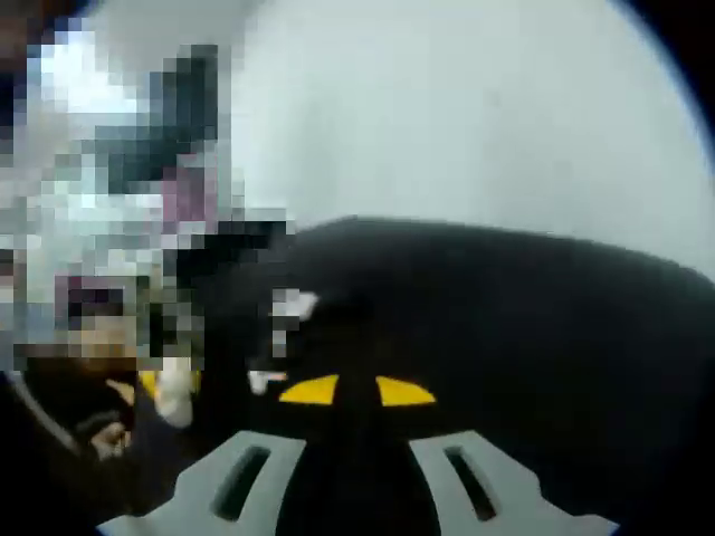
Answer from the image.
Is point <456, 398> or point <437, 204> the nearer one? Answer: point <456, 398>
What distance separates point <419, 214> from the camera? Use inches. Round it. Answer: 24in
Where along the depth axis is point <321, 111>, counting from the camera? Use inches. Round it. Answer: 26in
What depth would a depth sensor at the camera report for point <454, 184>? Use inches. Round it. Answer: 19in
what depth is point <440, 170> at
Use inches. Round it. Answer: 19in
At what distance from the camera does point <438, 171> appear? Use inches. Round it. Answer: 20in
